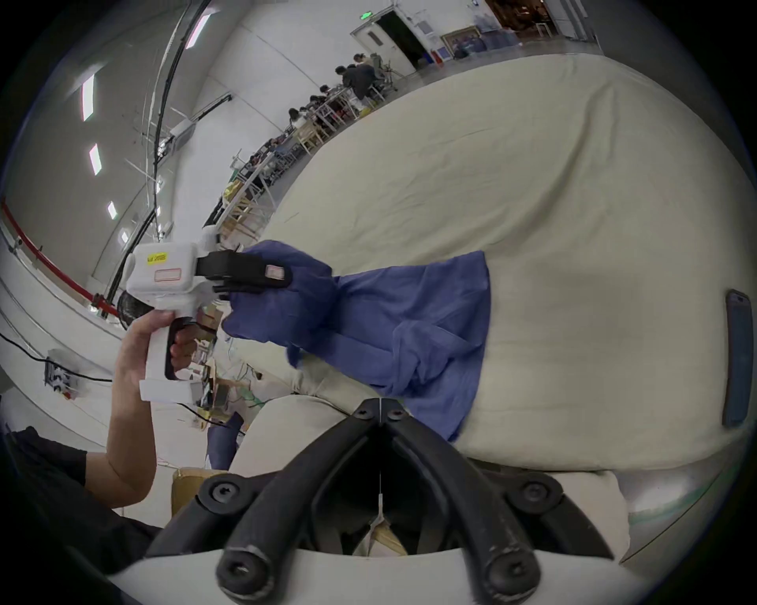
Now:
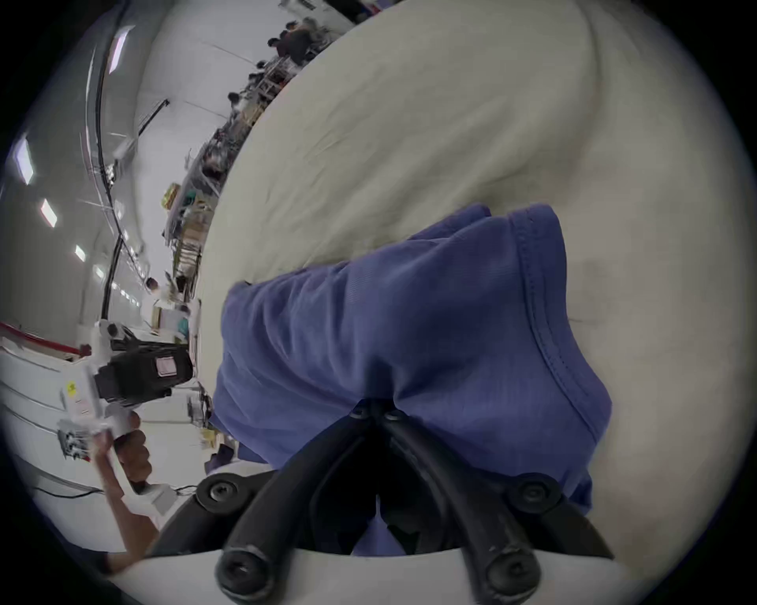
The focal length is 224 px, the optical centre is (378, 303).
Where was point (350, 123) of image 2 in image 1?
[424, 197]
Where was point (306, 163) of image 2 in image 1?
[392, 211]
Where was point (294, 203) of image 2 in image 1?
[383, 233]
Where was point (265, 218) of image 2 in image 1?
[354, 236]
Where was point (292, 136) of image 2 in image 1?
[377, 185]
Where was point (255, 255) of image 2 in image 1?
[343, 256]
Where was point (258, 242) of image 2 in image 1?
[347, 249]
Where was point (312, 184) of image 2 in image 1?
[398, 226]
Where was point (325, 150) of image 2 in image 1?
[407, 208]
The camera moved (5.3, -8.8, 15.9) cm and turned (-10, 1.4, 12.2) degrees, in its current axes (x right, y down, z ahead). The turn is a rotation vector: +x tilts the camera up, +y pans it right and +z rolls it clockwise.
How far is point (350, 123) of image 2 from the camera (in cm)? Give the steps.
Same point in image 1: (424, 197)
Lens distortion: too large to triangulate
Estimated depth ~ 17.0 cm
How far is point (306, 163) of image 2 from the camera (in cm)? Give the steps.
Same point in image 1: (392, 211)
Lens distortion: too large to triangulate
Estimated depth ~ 21.0 cm
